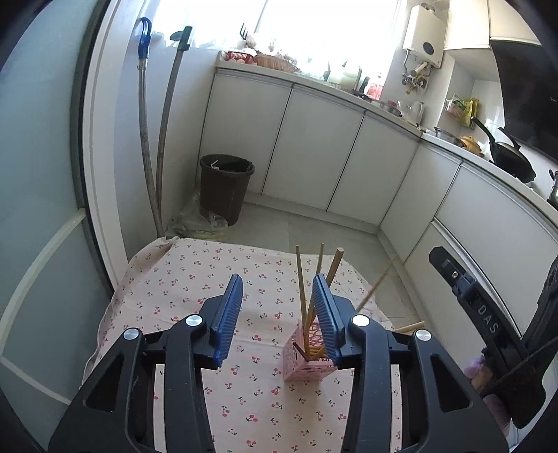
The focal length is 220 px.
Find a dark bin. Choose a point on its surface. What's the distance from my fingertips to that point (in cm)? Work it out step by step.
Where the fingertips would meet: pixel (278, 283), depth ≈ 13.1 cm
Dark bin: pixel (225, 183), depth ≈ 88.4 cm
Forward = object depth - fingertip depth = 88.4 - 13.1 = 75.3 cm
Right of the fingertips ≈ -22.6 cm
Down from the fingertips ≈ -22.4 cm
Straight-line distance = √(forward² + right² + down²) = √(75.3² + (-22.6)² + (-22.4)²) = 81.7 cm
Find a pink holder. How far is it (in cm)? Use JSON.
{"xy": [297, 368], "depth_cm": 25.8}
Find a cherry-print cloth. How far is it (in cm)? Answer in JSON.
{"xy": [256, 411], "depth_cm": 23.8}
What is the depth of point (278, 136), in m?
1.04
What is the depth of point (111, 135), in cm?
23.5
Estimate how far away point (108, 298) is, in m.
0.32
